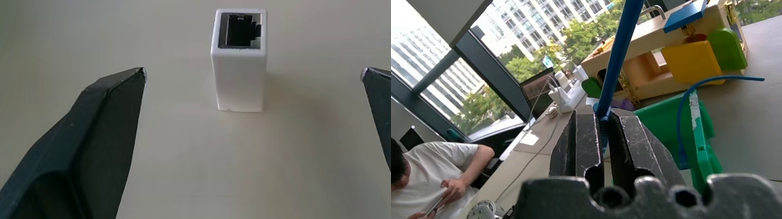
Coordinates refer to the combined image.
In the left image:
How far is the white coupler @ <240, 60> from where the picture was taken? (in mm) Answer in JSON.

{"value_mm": 115}

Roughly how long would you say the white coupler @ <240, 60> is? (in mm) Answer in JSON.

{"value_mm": 41}

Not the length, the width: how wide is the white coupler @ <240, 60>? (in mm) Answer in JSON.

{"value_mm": 19}

